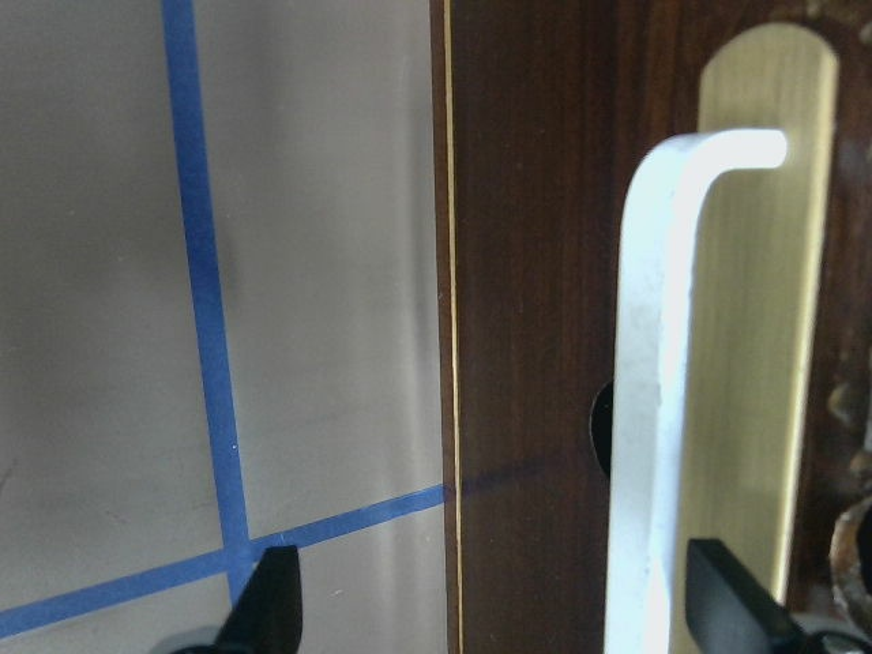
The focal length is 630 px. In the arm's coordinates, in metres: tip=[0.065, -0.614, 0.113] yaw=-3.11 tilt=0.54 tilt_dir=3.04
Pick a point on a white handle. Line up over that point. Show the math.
White handle: pixel (673, 177)
Where the gripper would land: (324, 427)
Error right in the image ~ 0.015 m
Error up in the image ~ 0.092 m
Image right, in the arm's axes = (cos(yaw), sin(yaw)) = (cos(-3.11), sin(-3.11)) = (-1.000, -0.032)
Image up, in the arm's axes = (-sin(yaw), cos(yaw)) = (0.032, -1.000)
Move = error right * image right + error up * image up = 0.015 * (-1.000, -0.032) + 0.092 * (0.032, -1.000) = (-0.012, -0.092) m
New position = tip + move = (0.065, -0.614) + (-0.012, -0.092) = (0.053, -0.706) m
Distance to move = sqrt((-0.012)**2 + (-0.092)**2) = 0.093 m
Lined up already (within 0.02 m)? 0.093 >= 0.02, so no
